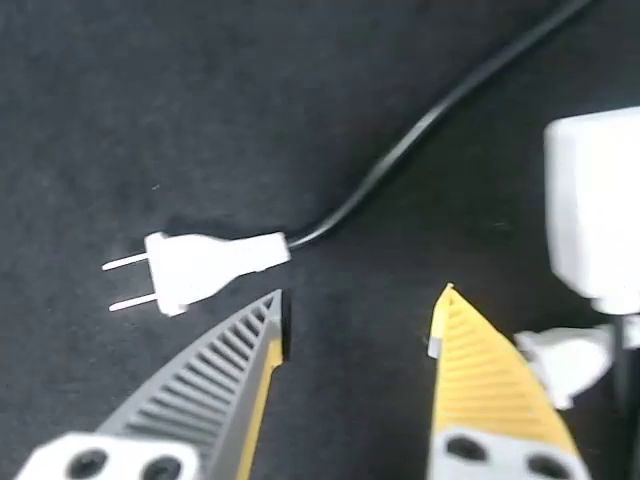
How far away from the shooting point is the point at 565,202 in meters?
0.128

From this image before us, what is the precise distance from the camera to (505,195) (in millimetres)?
139

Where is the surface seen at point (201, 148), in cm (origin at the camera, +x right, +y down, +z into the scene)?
(-3.2, -2.5, 13.5)

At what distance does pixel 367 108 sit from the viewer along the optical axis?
13.1cm

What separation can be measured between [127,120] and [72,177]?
25mm

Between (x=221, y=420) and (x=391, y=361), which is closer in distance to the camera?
(x=221, y=420)

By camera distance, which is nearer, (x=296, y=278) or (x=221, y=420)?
(x=221, y=420)

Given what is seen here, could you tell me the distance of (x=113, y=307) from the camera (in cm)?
15.1

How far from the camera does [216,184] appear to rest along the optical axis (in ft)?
0.453

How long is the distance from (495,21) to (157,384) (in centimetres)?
12.4

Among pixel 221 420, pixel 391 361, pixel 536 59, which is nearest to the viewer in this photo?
pixel 221 420

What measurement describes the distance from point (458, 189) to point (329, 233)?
0.041 metres

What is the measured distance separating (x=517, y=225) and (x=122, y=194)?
122 mm

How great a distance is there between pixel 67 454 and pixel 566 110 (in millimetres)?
144

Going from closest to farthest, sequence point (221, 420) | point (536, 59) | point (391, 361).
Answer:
point (221, 420)
point (536, 59)
point (391, 361)

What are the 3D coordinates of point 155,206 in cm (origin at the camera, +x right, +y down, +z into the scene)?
(-4.7, -0.9, 14.1)

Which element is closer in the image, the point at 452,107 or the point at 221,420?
the point at 221,420

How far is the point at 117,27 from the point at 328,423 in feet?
0.470

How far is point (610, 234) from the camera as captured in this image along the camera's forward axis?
123 millimetres

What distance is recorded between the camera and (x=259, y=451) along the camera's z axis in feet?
0.550

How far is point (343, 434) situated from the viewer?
0.541 ft

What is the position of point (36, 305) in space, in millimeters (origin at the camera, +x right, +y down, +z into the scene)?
(-90, 24, 151)

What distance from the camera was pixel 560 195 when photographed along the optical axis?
13.0 cm
